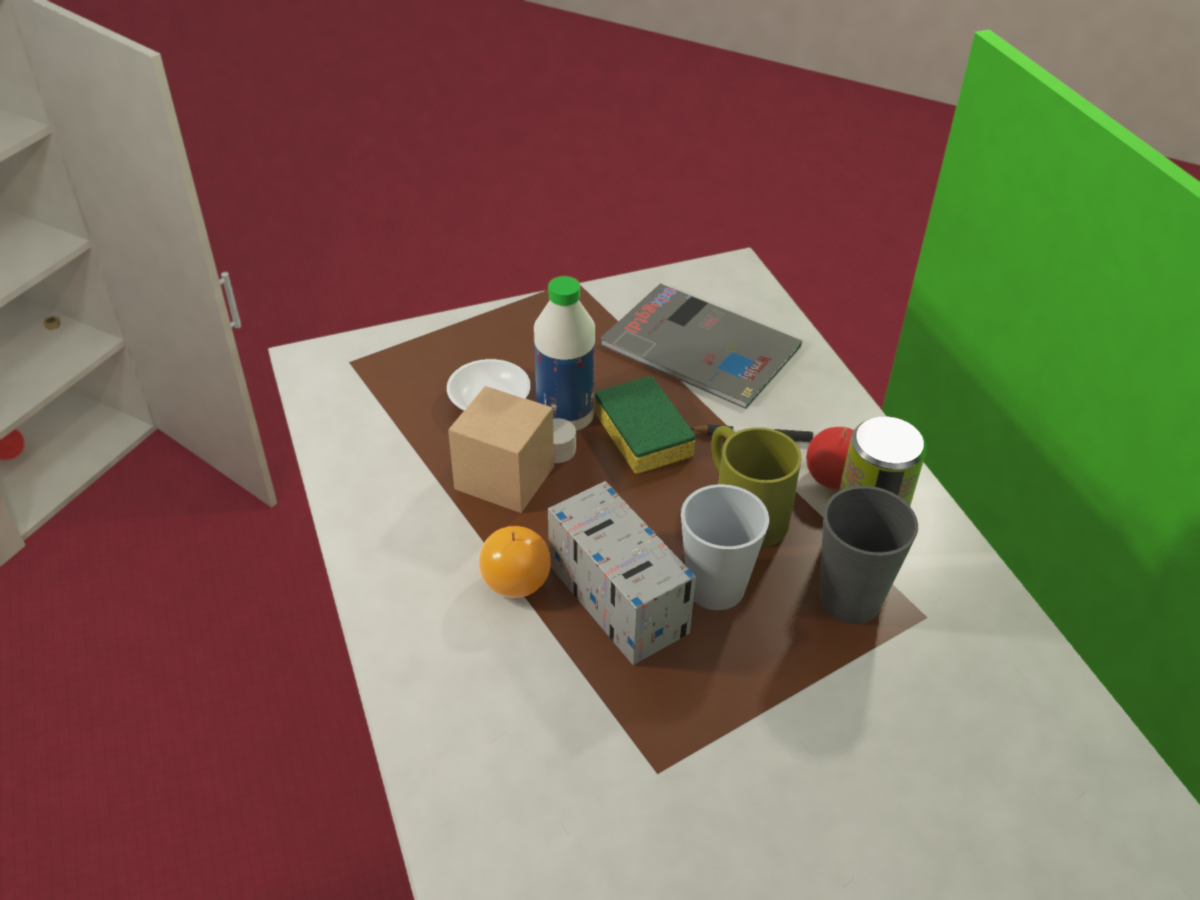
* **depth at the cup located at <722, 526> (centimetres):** 105
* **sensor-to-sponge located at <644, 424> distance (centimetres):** 118
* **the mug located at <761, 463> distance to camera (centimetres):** 112
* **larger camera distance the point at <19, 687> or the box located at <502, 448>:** point at <19, 687>
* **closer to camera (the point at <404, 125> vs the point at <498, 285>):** point at <498, 285>
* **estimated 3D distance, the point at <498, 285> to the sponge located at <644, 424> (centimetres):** 167
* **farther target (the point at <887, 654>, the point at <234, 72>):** point at <234, 72>
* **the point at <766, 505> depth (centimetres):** 106
